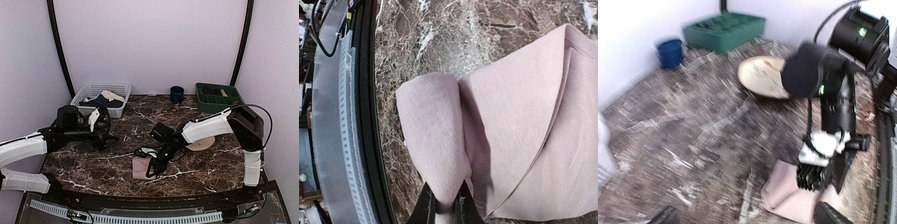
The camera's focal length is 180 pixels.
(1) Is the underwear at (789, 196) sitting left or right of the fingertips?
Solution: right
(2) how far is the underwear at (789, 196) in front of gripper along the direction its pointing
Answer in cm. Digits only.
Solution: 13.4
